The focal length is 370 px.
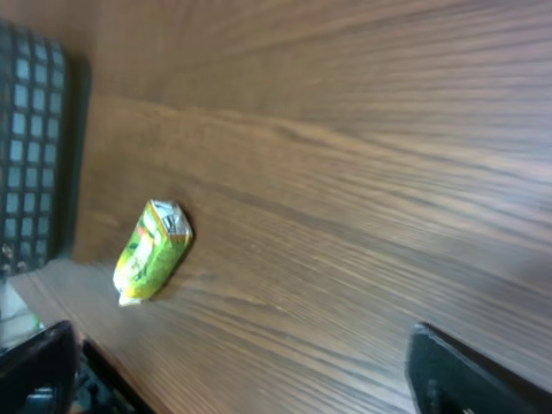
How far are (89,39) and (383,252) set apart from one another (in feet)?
1.750

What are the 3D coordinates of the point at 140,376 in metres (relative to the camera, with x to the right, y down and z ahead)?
(-0.173, 0.217, 0.461)

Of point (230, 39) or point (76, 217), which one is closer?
point (230, 39)

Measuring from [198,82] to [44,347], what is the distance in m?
0.362

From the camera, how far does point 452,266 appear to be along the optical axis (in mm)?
252

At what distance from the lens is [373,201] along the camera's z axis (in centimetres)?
28.3

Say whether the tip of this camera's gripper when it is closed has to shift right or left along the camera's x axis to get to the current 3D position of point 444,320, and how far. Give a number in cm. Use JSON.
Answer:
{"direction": "right", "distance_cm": 11.9}

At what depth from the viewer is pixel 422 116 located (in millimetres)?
262

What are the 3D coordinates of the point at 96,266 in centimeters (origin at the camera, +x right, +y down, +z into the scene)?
(-26.8, 8.8, 53.3)

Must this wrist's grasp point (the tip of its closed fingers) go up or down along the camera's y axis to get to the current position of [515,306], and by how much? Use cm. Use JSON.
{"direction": "down", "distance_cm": 2.4}

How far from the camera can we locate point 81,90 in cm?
53.1

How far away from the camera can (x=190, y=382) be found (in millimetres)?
405

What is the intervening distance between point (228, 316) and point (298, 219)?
0.129 metres

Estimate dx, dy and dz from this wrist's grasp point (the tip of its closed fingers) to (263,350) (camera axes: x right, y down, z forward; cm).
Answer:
(-0.3, 9.7, 25.0)

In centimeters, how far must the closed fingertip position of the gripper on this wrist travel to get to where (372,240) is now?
20.5

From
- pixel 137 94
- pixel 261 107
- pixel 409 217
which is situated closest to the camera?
pixel 409 217

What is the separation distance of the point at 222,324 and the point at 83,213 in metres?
0.324

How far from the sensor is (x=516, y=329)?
0.760 feet

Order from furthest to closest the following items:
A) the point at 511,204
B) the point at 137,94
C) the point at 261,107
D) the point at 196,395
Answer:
the point at 137,94, the point at 196,395, the point at 261,107, the point at 511,204

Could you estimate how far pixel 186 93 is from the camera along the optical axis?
0.406 m

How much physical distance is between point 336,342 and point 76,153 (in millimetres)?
470

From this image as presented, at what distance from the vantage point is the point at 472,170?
0.245 metres

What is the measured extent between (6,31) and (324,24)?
0.403 m

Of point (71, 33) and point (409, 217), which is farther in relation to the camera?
point (71, 33)

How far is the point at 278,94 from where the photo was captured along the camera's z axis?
33.3 cm

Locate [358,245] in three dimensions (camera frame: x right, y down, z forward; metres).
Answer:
(0.061, 0.029, 0.290)

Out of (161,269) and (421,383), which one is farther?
(161,269)
